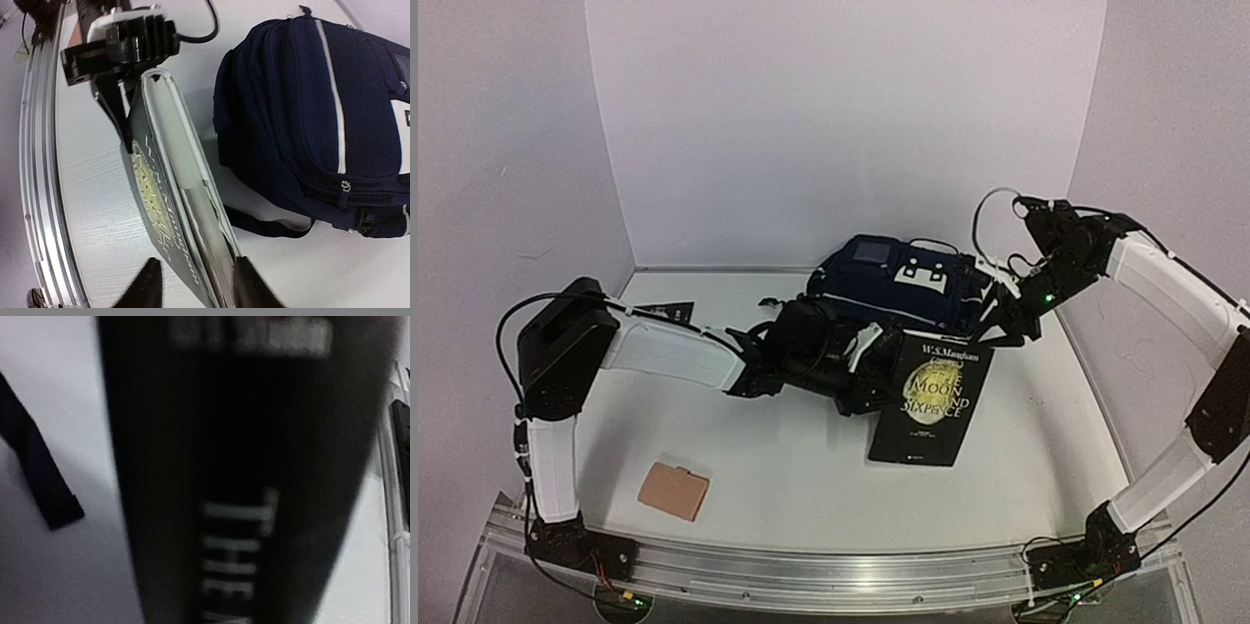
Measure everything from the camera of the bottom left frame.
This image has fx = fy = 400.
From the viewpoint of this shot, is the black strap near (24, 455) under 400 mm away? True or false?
True.
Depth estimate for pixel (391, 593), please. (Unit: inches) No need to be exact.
12 in.
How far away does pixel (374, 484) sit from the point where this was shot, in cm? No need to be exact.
38 cm.
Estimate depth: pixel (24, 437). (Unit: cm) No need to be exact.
25 cm.
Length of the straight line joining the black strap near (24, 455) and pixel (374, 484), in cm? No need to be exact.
32 cm.
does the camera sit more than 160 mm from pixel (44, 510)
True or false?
True.
